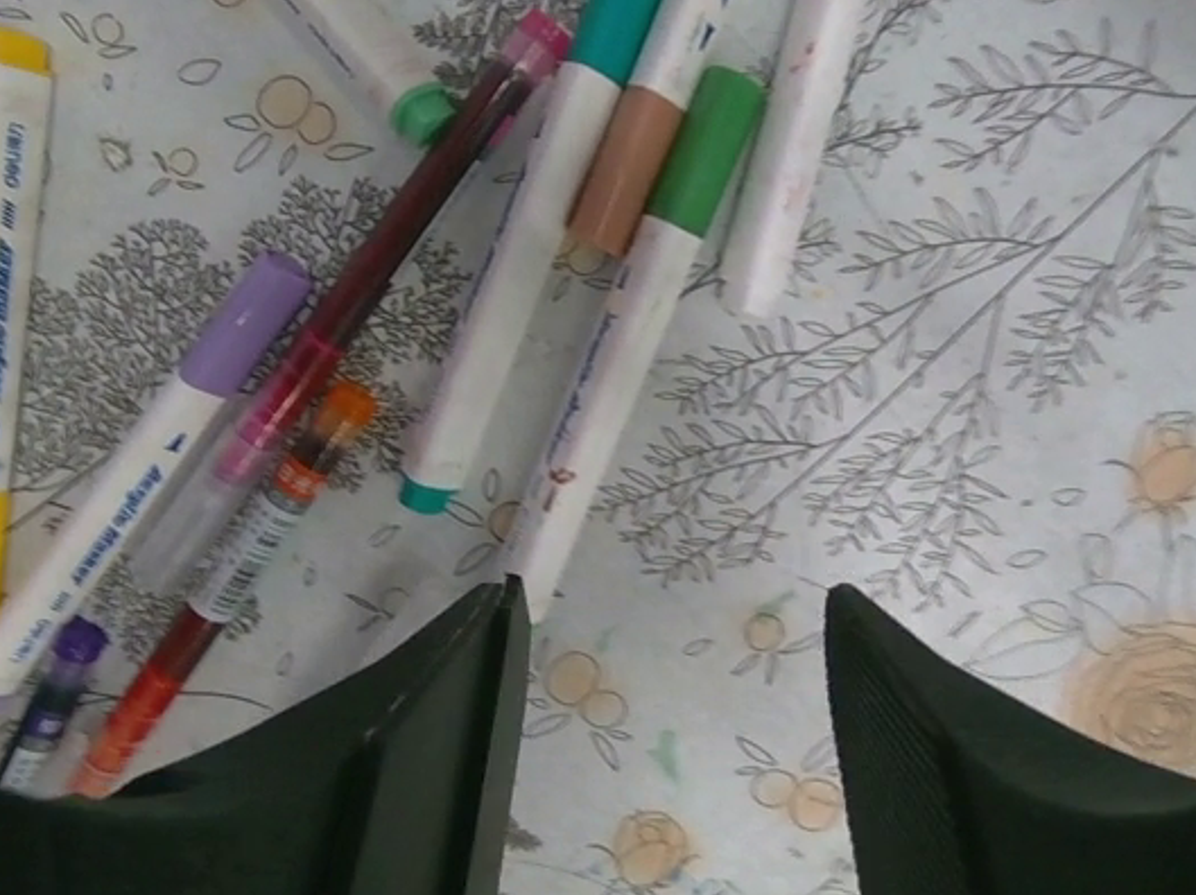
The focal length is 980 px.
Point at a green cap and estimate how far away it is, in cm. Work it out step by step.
Pixel: (731, 98)
Edges: (677, 224), (741, 72)
Span in pixels = √((741 - 677)² + (224 - 72)²) = 165 px
Real span ≈ 3.0 cm
Distance = focal length × real span / span in pixels = 980 × 3.0 / 165 = 17.8 cm
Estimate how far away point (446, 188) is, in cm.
18.7
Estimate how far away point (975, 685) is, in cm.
10.4
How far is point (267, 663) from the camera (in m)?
0.215
